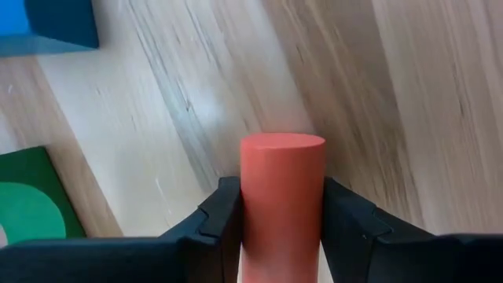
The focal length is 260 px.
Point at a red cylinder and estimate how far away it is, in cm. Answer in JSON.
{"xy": [281, 156], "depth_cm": 7.8}
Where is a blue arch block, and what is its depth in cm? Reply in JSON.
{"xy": [53, 35], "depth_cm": 7.6}
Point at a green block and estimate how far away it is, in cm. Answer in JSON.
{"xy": [37, 213], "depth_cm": 10.1}
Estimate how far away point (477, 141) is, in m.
0.09
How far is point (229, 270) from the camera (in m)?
0.07
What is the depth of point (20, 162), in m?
0.10
